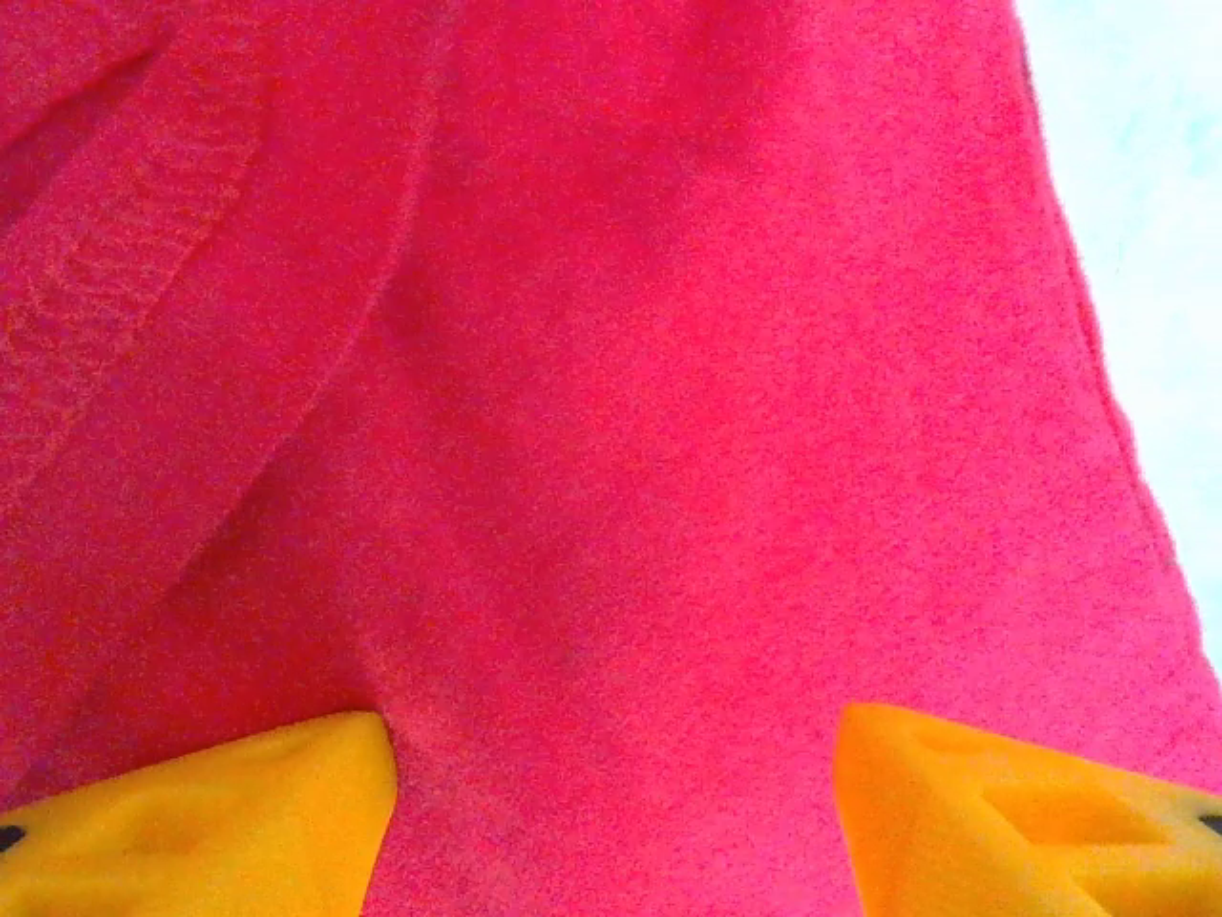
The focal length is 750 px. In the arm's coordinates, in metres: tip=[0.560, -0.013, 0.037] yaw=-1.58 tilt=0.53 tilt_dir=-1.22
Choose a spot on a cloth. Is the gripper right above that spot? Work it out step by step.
Cloth: pixel (587, 390)
Going straight down, the gripper lands at: (577, 712)
Offset right in the picture ≈ 0.004 m
Offset up in the picture ≈ 0.042 m
Picture right, in the arm's axes = (cos(yaw), sin(yaw)) = (cos(-1.58), sin(-1.58)) = (-0.009, -1.000)
Picture up, in the arm's axes = (-sin(yaw), cos(yaw)) = (1.000, -0.009)
Move = offset right × picture right + offset up × picture up = 0.004 × (-0.009, -1.000) + 0.042 × (1.000, -0.009) = (0.042, -0.004) m
Target = tip + move = (0.560, -0.013) + (0.042, -0.004) = (0.602, -0.017) m
Length of the move = √(0.042² + (-0.004)²) = 0.042 m
Lined up (within 0.02 m)? 0.042 ≥ 0.02, so no
